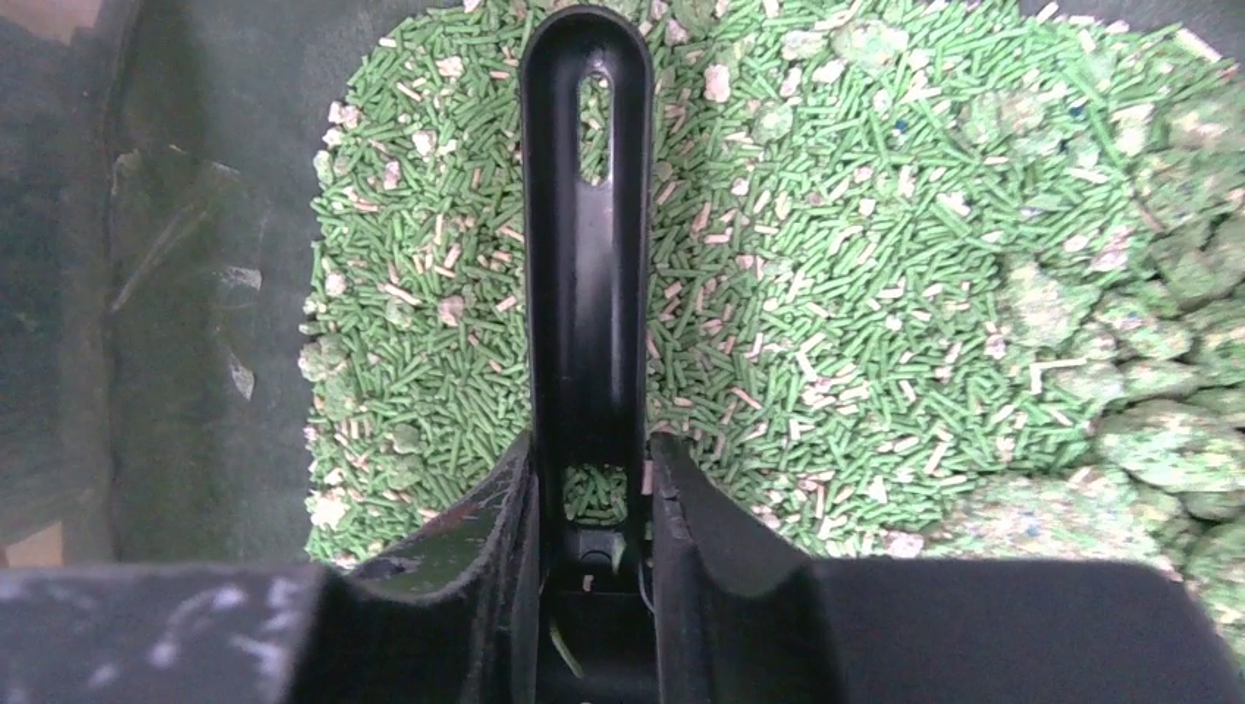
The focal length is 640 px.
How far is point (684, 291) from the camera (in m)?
0.141
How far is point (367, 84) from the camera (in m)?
0.151
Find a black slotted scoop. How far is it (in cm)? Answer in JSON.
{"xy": [585, 47], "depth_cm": 10.5}
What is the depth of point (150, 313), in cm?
12.2
